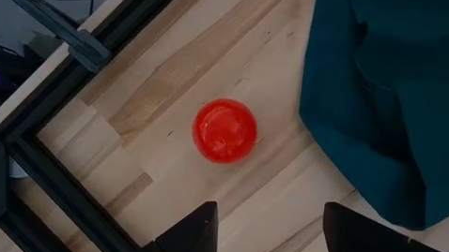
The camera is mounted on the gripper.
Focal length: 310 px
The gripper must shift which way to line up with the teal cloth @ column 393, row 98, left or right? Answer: right
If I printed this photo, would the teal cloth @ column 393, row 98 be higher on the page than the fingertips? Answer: yes
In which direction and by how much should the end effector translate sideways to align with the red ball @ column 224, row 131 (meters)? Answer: left by 0.026 m
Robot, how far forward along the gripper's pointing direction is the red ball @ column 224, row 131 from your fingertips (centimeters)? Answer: ~14.3 cm
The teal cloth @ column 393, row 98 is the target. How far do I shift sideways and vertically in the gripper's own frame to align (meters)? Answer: right by 0.112 m; up by 0.022 m
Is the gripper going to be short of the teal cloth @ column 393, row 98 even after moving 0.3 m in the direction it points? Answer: no
